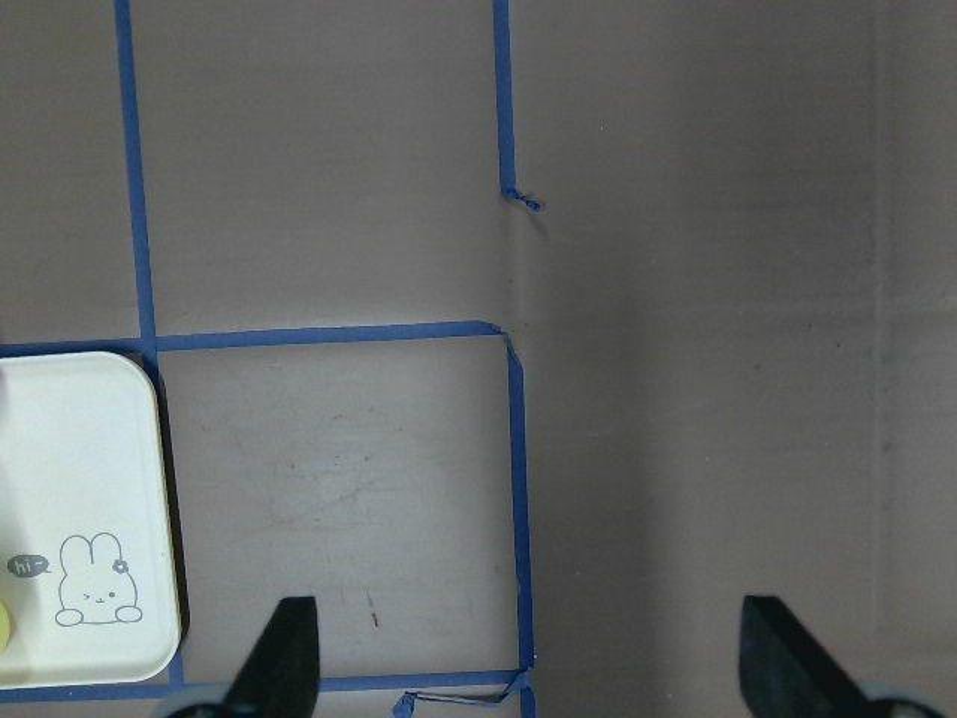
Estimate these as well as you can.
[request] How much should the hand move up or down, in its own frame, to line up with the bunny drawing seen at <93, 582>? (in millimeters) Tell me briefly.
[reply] You'd move 126 mm down.
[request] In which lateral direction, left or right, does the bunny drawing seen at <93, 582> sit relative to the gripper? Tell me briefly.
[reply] Should be left.
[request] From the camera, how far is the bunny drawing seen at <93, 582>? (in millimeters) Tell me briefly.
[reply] Somewhere near 467 mm.
